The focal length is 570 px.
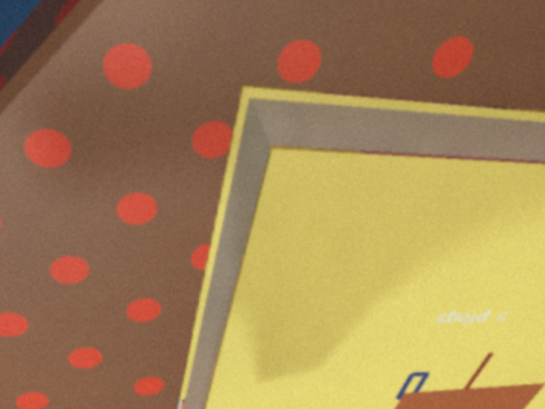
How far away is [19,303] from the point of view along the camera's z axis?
4.78 inches

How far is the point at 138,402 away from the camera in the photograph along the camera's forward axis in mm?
153

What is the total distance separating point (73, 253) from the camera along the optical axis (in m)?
0.117

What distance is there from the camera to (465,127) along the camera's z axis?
115 millimetres

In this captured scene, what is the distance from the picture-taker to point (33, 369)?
13.5cm

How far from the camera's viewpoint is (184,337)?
141 millimetres

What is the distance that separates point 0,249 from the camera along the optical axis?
11.2cm

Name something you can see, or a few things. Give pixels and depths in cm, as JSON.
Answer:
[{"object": "book", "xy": [448, 307], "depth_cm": 12.3}]

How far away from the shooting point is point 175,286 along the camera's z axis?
5.11 inches
